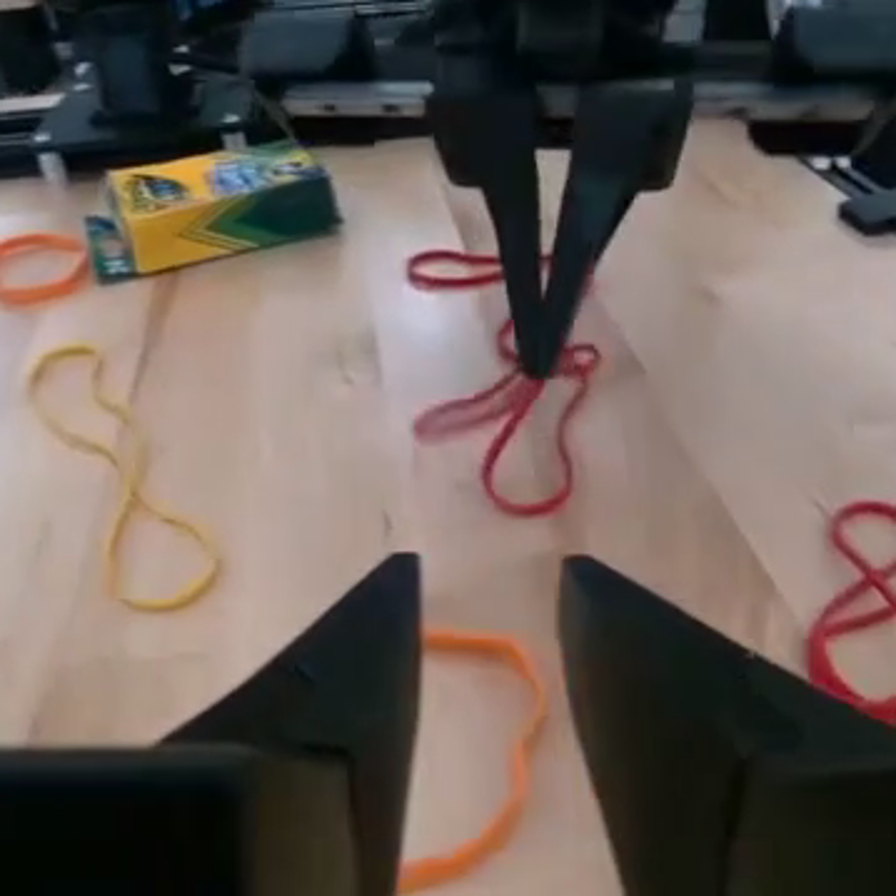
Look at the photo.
[request] In the end effector's frame, what displacement reaches the yellow-and-green cardboard crayon box near (205, 208)? No need to be exact. Reply in plain English.
[reply] 108 millimetres to the left, 36 millimetres up and 285 millimetres forward from the fingertips.
